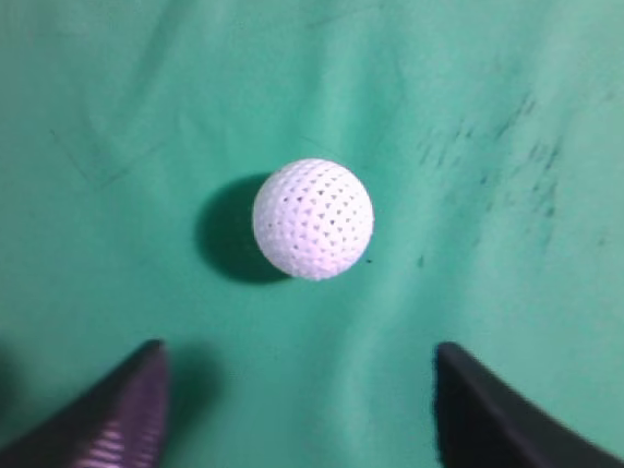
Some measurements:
<question>i need the depth for point 572,2
In cm, please.</question>
<answer>21.1 cm</answer>
<question>How far into the scene is point 432,192, counting from the camera? In cm, please.</question>
<answer>21.0 cm</answer>
<question>From this vantage point, how far off is point 258,327? In cm, please.</question>
<answer>20.6 cm</answer>
